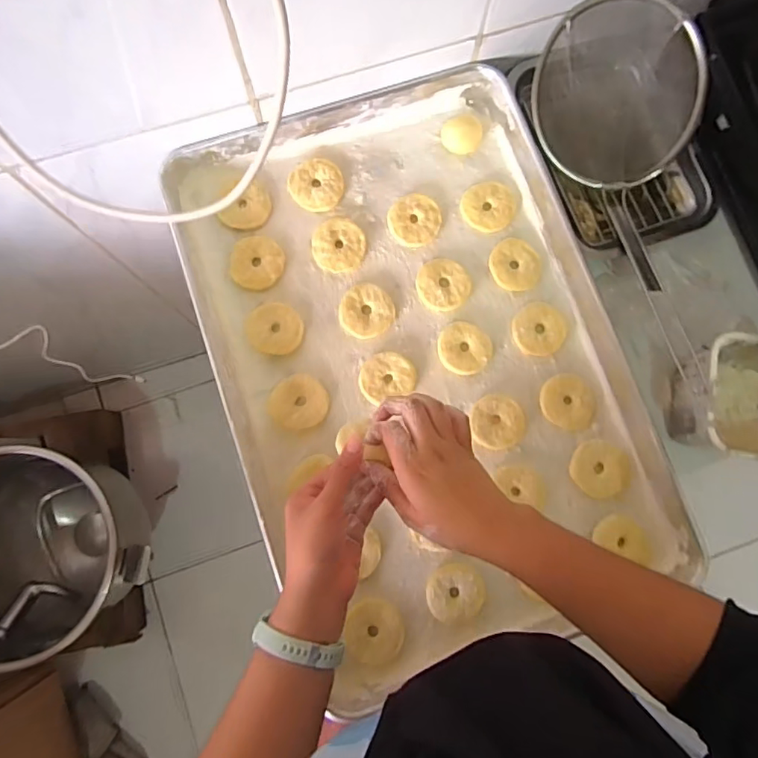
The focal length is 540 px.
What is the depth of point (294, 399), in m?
0.571
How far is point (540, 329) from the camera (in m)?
0.592
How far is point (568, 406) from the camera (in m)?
0.580
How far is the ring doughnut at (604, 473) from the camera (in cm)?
57.3
